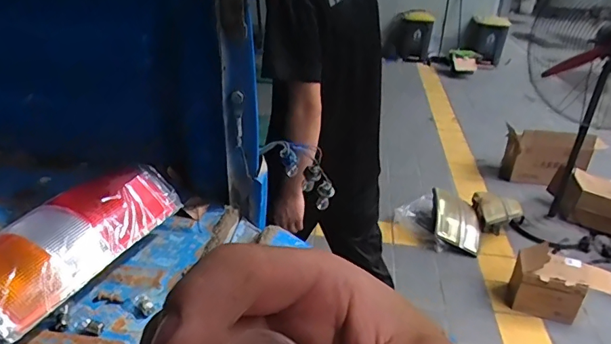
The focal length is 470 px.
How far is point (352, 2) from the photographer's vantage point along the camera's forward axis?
121.5 cm

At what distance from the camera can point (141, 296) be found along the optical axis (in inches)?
24.38

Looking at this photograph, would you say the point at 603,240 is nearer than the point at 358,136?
No

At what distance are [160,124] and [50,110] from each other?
231 mm

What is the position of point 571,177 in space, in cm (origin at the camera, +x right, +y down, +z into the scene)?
(136.3, 3.0, 242.4)

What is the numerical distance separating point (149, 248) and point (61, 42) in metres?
0.43

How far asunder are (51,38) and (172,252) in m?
0.47

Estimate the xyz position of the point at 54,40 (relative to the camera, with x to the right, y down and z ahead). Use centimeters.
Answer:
(-45.7, -23.9, 86.2)

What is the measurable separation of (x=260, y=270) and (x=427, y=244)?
233.2cm

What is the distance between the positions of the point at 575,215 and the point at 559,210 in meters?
0.09

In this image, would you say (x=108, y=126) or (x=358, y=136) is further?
(x=358, y=136)

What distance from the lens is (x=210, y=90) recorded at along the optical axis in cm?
75.8

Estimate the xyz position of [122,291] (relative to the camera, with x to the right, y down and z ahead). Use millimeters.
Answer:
(-245, 160, 634)

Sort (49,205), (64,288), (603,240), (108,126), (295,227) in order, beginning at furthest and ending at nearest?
(603,240), (295,227), (108,126), (49,205), (64,288)

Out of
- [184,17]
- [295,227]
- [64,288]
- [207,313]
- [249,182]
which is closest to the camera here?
[207,313]

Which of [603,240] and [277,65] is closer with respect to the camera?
[277,65]

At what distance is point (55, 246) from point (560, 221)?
2441 millimetres

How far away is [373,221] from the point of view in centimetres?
148.2

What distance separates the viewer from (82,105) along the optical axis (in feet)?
2.95

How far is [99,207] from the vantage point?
2.133ft

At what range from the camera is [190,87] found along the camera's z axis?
0.79 meters

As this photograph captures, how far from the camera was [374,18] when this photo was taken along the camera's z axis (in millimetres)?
1321

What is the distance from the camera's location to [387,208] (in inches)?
100.10
